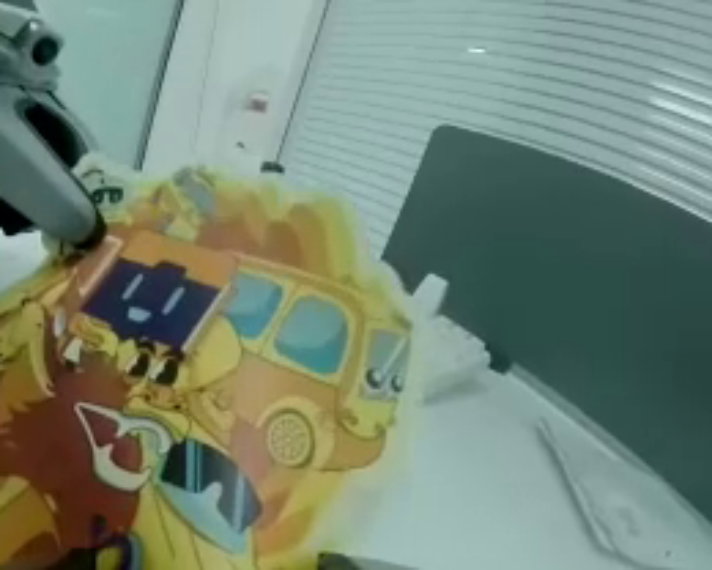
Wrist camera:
Need depth of the point at (392, 256) from the camera.
A: 133.5 centimeters
B: 65.5 centimeters
B
Please give distance of the point at (390, 75) from the point at (420, 20).
A: 22.3 centimeters
B: 10.7 centimeters
C: 96.7 centimeters
D: 46.4 centimeters
B
nearer the camera? the point at (494, 264) or the point at (390, 75)
A: the point at (390, 75)
B: the point at (494, 264)
B
Along the viewing direction, how far away is the point at (461, 130)?
A: 59.8 centimeters
B: 35.7 centimeters
A
Determine whether the point at (130, 110) is located at a distance greater than 68 centimeters from the camera.
A: No
B: Yes
B
